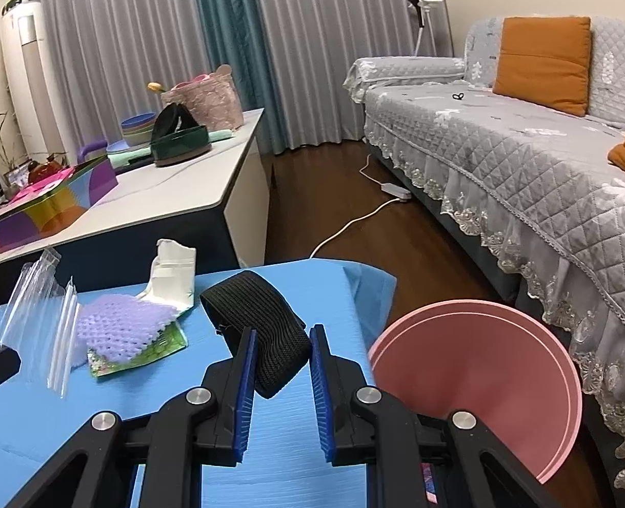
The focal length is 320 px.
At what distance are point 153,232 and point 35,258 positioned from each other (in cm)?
25.6

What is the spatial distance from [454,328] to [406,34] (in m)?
2.209

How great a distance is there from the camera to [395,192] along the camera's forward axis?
1248 mm

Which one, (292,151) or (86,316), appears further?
(292,151)

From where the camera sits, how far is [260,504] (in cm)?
16.8

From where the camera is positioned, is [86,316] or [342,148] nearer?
[86,316]

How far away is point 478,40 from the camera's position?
126.0 cm

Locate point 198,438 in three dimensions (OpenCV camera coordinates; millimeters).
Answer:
(-25, 42, 60)

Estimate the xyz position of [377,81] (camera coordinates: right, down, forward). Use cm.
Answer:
(35.9, -90.1, 145.6)

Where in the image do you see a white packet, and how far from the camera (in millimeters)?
(173, 273), 365 millimeters

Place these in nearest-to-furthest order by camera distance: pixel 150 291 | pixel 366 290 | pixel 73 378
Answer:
pixel 73 378 → pixel 150 291 → pixel 366 290

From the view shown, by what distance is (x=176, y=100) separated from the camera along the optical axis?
0.789 m

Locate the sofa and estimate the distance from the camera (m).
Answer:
(539, 180), 0.434 m

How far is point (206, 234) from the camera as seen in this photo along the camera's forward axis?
15.48 inches

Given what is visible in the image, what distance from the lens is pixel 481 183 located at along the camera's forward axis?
2.071 ft

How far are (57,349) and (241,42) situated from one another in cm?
216.1

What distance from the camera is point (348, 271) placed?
16.20 inches

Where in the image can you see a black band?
[261, 329]

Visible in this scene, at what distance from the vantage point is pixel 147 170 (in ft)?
2.108

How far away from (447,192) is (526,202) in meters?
0.305
